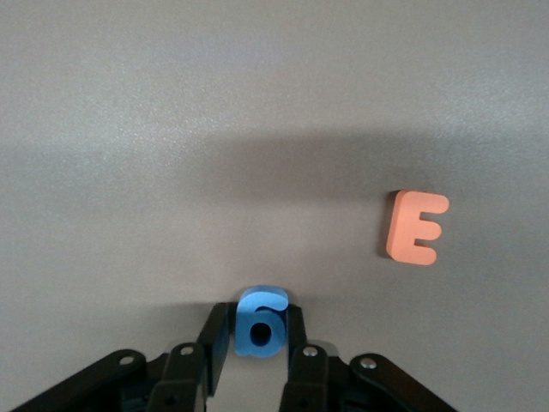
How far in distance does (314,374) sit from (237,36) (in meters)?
0.131

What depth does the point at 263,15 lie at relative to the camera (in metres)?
0.136

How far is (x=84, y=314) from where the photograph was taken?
0.158m

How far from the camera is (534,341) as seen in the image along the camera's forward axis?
16.1 cm

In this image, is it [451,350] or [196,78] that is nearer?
[196,78]

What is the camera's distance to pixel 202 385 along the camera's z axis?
10.4cm

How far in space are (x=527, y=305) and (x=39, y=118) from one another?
23.9 cm

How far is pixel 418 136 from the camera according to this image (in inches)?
5.68

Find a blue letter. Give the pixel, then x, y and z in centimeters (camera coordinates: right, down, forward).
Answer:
(260, 319), at (-0.8, 5.0, 15.1)

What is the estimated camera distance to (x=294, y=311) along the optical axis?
0.503 ft

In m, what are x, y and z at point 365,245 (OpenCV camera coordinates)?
(0.041, 0.017, 0.153)

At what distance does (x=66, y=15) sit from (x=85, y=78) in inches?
0.99

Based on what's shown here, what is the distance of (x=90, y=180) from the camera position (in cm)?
14.7

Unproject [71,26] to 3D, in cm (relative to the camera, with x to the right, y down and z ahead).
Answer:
(-8.5, -7.6, 13.6)

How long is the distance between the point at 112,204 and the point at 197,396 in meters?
0.095

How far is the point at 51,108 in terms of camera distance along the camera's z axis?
141 millimetres
